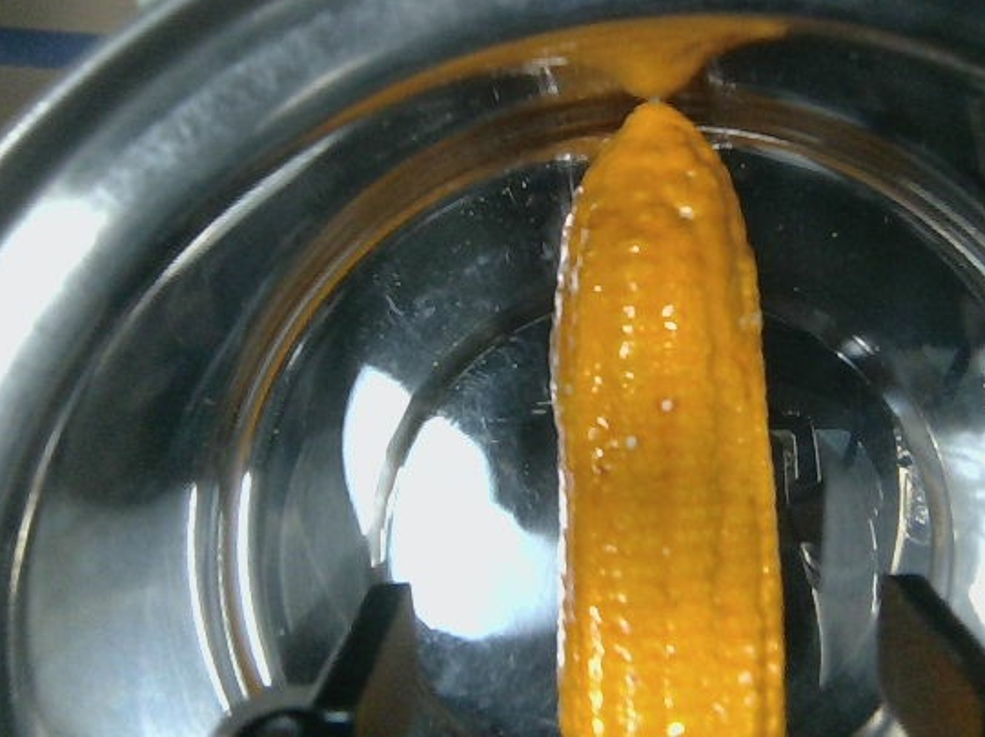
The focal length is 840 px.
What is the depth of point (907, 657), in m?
0.138
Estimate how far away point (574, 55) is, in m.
0.138
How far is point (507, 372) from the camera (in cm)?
19.8
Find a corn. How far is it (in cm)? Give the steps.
Location: (667, 410)
Edge pixels: (551, 400), (764, 395)
Apparent size = √((764 − 551)² + (400 − 395)²) = 213 px
Physical size ≈ 4.1 cm
Distance = focal length × physical size / apparent size = 840 × 4.1 / 213 = 16.2 cm
